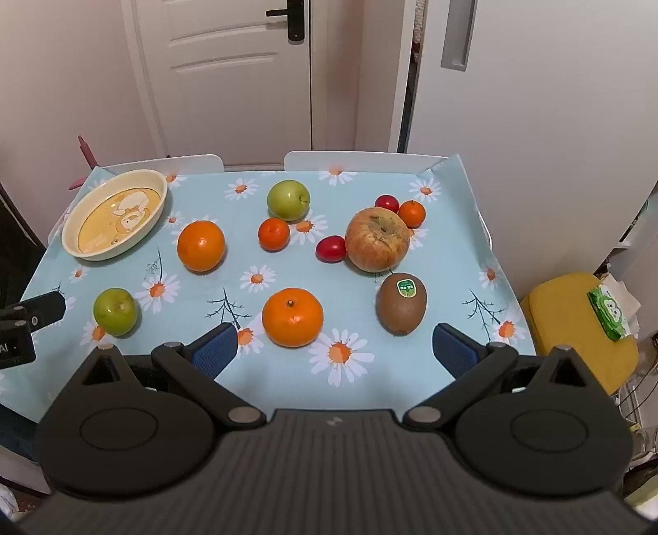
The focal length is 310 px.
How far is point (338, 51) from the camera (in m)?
1.043
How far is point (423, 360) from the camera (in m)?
0.282
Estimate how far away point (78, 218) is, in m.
0.385
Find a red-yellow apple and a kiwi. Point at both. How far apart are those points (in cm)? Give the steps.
Red-yellow apple: at (377, 240), depth ≈ 31.1 cm
Kiwi: at (401, 303), depth ≈ 28.7 cm
Offset across the image ≈ 6.5 cm
Depth offset = 31.1 - 28.7 = 2.4 cm
Straight-line distance = sqrt(offset across the image^2 + depth offset^2) = sqrt(6.5^2 + 2.4^2) = 6.9 cm
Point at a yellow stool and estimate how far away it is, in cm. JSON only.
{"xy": [576, 329], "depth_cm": 63.8}
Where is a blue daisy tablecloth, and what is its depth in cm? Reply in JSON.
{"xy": [444, 255], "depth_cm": 37.4}
